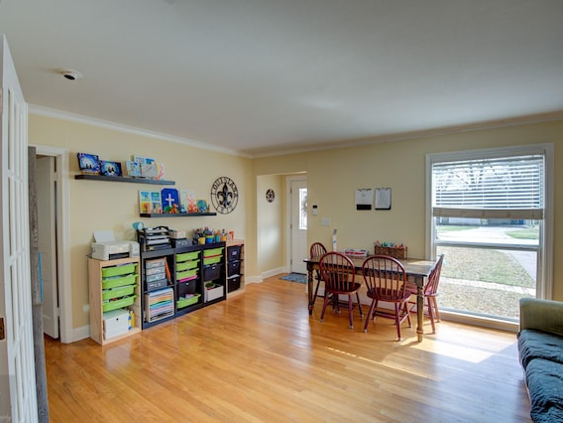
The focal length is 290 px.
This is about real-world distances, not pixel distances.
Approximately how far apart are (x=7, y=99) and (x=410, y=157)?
13.4 ft

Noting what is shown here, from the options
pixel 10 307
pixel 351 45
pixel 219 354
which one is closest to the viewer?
pixel 10 307

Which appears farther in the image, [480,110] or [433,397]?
[480,110]

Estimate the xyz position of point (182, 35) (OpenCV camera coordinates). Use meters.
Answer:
(-0.57, -1.01, 1.66)

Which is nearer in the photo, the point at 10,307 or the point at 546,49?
the point at 10,307

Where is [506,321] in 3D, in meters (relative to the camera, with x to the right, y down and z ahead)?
(2.66, 1.29, 3.48)

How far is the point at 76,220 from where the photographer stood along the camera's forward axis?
3.17m

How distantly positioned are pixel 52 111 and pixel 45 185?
0.81 meters

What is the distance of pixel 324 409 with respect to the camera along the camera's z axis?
83.2 inches

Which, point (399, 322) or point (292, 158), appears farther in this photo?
point (292, 158)

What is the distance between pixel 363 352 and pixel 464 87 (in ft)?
8.51

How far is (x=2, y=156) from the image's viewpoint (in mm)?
1038

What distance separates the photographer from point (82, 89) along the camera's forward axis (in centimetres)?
244

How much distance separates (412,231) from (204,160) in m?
3.28

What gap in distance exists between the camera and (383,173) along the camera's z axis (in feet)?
13.9

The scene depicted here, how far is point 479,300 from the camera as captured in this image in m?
3.69

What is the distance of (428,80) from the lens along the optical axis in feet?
7.56

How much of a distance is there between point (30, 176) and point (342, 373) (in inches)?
108

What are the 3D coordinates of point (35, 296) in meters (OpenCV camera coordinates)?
(-1.39, 0.48, 1.62)

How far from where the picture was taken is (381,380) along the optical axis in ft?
8.09

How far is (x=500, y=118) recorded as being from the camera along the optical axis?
3.31 metres

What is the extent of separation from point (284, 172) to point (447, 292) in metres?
3.07

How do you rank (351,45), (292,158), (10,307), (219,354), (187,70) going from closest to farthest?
(10,307)
(351,45)
(187,70)
(219,354)
(292,158)
